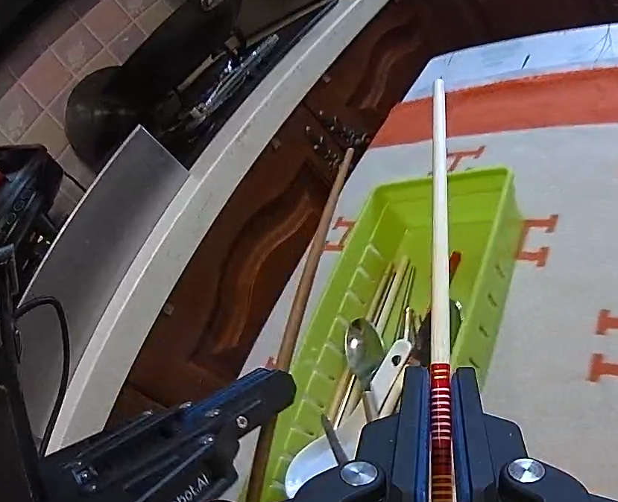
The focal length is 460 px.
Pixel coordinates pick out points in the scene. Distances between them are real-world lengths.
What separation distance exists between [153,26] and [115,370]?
2.832 ft

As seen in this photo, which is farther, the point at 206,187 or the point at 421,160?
the point at 206,187

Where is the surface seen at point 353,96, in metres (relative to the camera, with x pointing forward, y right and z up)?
(0.662, 0.059, 0.233)

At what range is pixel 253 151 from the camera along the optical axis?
0.532 m

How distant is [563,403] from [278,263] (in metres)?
0.420

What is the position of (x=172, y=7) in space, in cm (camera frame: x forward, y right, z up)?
(99.3, -37.7, 59.3)

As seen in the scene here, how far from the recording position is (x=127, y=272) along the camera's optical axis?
19.79 inches

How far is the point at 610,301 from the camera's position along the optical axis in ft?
0.727

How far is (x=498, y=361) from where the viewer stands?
252 millimetres

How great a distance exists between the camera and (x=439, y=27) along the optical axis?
31.37 inches

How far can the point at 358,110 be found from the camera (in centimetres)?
67.4

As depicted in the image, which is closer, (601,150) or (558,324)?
(558,324)

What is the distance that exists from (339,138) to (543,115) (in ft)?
1.100

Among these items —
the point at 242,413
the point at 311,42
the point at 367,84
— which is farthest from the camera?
the point at 367,84

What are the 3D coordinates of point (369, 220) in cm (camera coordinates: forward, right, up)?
(34.8, 4.6, 2.4)

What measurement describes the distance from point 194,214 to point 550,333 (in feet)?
1.233

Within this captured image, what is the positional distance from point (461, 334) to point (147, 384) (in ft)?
1.212

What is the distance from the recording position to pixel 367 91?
68.6 centimetres

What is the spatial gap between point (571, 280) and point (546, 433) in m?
0.100

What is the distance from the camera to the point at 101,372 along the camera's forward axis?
1.395 ft

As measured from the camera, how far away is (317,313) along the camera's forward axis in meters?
0.307

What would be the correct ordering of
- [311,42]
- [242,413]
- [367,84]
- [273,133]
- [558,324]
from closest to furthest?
[242,413]
[558,324]
[273,133]
[311,42]
[367,84]

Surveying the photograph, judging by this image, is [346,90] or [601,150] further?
[346,90]
